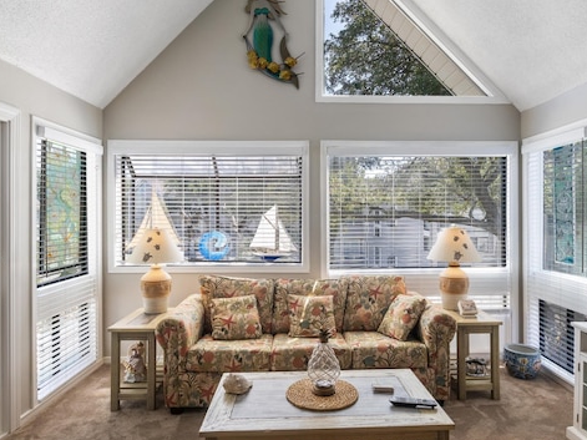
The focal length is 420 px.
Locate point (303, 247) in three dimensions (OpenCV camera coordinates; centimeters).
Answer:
(10, 26, 393)

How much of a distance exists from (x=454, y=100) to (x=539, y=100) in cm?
71

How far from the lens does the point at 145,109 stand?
3.92 meters

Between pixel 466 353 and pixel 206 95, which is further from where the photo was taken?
pixel 206 95

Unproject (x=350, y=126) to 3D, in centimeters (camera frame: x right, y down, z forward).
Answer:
(54, -88, 393)

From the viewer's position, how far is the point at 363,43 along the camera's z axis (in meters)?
4.03

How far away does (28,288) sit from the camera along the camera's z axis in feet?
9.61

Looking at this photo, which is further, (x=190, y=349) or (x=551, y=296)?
(x=551, y=296)

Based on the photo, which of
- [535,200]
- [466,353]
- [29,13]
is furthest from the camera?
[535,200]

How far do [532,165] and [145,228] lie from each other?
3482 mm

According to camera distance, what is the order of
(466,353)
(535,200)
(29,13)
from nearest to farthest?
(29,13), (466,353), (535,200)

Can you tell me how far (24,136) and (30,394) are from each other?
1.78m

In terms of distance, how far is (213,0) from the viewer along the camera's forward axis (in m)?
3.90

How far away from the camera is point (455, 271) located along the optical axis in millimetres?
3429

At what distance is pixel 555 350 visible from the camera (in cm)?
356

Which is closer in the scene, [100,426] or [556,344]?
[100,426]

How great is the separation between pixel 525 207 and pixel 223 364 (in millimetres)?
3070

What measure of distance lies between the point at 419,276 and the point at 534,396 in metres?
1.32

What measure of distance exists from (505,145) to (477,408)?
239 centimetres

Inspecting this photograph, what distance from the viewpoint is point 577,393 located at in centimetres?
254

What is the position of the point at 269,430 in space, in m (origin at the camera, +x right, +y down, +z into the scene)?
(-0.10, 0.93, 1.83)

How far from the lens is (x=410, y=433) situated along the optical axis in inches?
73.1

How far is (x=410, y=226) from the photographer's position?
4.00m
